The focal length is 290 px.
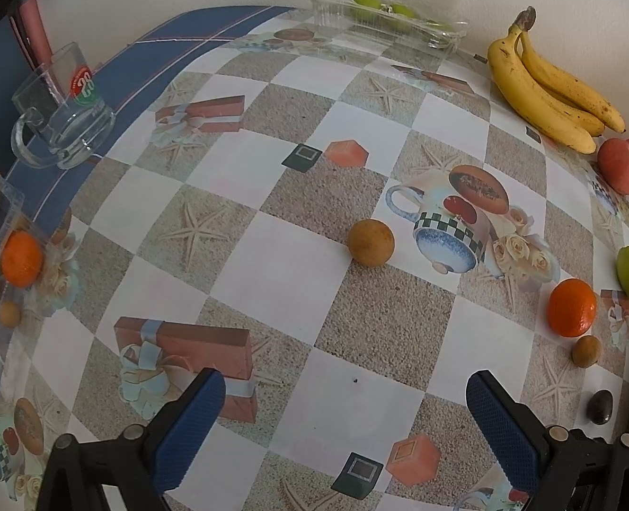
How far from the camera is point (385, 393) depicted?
0.139m

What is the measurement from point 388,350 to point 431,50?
0.378 metres

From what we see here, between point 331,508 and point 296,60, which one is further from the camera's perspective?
point 296,60

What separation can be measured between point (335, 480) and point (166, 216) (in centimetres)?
19.5

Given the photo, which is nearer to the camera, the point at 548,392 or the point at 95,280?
the point at 548,392

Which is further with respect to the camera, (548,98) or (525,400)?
(548,98)

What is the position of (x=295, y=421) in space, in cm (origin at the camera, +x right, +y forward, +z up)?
(-1.2, 13.3, -8.5)

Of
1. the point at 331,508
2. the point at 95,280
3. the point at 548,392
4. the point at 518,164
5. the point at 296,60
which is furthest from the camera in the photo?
the point at 296,60

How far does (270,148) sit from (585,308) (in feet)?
0.813

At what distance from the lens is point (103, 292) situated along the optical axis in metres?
0.162

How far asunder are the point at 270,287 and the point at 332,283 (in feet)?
0.116

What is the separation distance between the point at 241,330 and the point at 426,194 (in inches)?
5.90

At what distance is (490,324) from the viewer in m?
0.153

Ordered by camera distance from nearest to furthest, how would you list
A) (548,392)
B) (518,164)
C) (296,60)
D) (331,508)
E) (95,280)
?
(331,508) < (548,392) < (95,280) < (518,164) < (296,60)

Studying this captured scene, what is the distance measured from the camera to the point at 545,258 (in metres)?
0.171

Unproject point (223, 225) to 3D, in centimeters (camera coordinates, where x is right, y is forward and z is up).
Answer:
(-5.8, 18.0, 2.0)

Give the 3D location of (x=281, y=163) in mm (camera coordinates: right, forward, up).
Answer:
(-24, 200, 65)

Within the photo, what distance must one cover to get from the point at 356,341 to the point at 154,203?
0.170 m

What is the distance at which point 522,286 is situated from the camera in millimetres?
163

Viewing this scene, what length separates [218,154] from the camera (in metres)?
0.206

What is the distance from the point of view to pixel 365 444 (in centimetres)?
12.7

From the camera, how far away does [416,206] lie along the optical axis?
0.608 feet

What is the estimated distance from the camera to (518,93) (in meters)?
0.222
